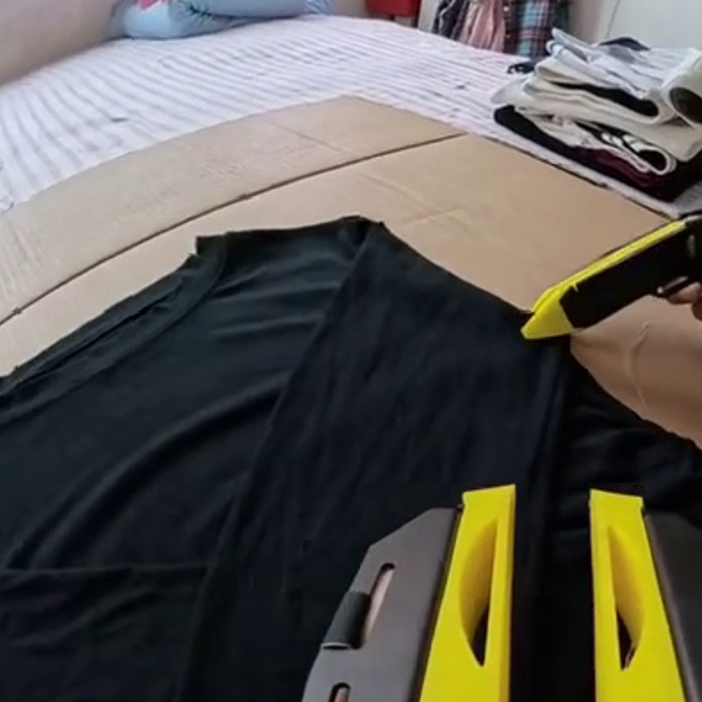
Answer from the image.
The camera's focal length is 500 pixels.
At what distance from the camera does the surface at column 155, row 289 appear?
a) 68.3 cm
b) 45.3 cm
b
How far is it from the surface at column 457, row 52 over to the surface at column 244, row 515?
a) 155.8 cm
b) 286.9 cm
a
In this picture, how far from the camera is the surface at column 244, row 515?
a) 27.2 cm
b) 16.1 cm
a
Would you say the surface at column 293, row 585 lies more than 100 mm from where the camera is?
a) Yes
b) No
a
